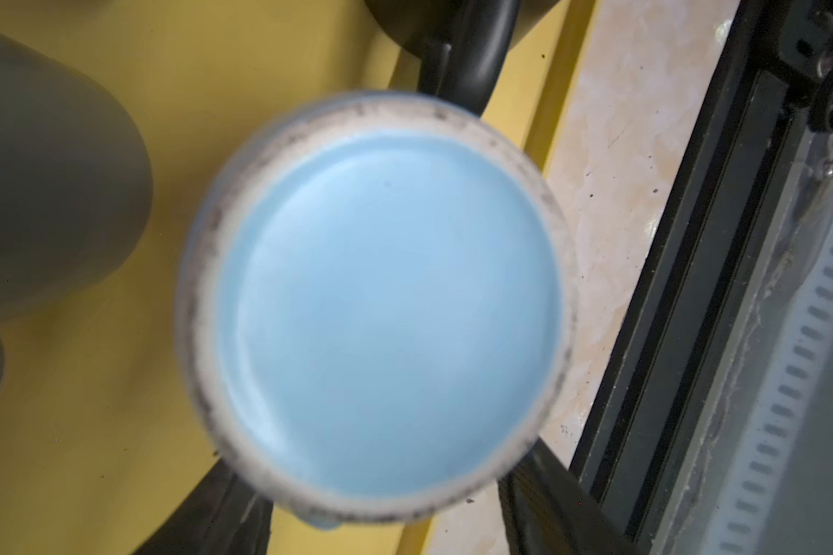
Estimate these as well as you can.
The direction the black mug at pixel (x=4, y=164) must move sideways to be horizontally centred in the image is right.
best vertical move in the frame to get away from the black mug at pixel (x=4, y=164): down
